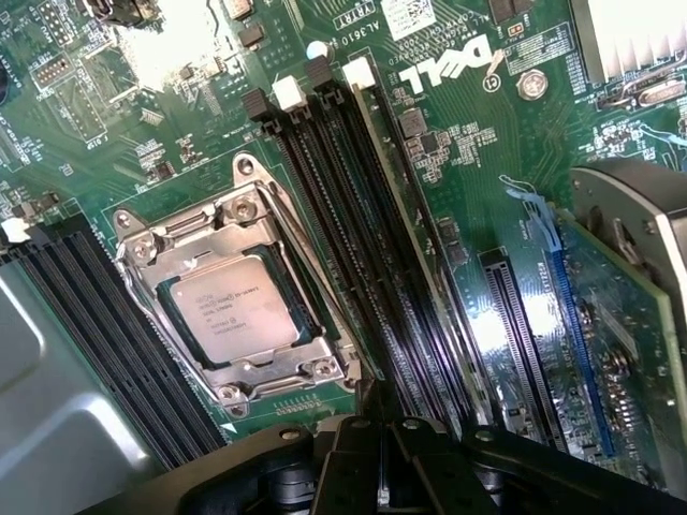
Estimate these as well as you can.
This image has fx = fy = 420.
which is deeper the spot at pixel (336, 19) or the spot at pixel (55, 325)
the spot at pixel (55, 325)
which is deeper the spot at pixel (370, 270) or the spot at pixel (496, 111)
the spot at pixel (370, 270)
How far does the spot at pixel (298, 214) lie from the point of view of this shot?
15 centimeters
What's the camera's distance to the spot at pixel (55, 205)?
17 centimeters
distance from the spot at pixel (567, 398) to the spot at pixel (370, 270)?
9 centimeters
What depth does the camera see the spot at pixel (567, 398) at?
16 centimeters
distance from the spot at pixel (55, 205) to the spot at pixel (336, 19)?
13 centimeters
